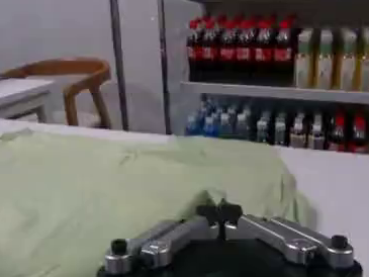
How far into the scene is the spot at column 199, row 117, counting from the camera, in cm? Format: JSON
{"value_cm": 146}

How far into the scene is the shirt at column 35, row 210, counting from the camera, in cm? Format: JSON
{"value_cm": 42}

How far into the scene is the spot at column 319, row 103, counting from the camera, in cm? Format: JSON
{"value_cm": 141}

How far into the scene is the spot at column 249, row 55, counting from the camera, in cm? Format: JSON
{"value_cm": 125}

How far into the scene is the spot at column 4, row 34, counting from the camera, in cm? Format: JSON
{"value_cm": 242}

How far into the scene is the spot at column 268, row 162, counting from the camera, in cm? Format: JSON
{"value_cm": 51}

